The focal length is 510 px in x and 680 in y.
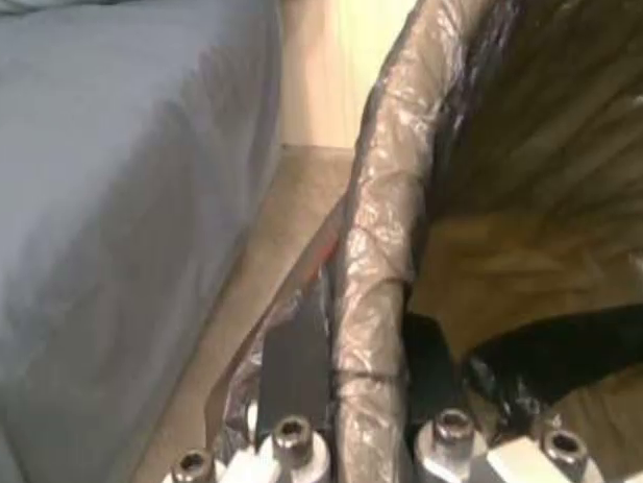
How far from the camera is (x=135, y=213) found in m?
0.493

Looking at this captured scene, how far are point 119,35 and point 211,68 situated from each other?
0.447 ft

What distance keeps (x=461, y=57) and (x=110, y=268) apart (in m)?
0.402

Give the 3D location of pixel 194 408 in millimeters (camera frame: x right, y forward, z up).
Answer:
(-169, 665, -166)

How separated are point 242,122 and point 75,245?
1.030 feet

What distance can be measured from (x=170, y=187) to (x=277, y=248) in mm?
327

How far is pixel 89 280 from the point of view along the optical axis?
435 mm

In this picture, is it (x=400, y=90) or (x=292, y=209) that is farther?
(x=292, y=209)

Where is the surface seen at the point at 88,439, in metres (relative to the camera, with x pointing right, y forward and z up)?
(-0.207, 0.436, -0.131)

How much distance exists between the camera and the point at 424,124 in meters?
0.124

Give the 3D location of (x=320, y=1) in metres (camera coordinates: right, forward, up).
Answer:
(-0.003, 0.877, 0.296)

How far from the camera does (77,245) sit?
1.413 ft

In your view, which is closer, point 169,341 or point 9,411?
point 9,411

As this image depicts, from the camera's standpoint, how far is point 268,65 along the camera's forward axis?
31.00 inches

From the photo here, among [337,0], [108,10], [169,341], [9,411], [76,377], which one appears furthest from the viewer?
[337,0]

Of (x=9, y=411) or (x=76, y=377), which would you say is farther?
(x=76, y=377)

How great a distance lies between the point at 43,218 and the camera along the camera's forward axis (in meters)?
0.429

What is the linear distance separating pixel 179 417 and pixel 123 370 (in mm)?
189

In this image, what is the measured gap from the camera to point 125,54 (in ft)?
2.048

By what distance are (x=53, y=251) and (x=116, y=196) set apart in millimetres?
76

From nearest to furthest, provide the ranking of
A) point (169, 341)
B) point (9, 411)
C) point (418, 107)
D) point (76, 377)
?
point (418, 107), point (9, 411), point (76, 377), point (169, 341)

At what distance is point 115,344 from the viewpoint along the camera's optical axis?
46.8 centimetres

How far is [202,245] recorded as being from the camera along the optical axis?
2.014 ft
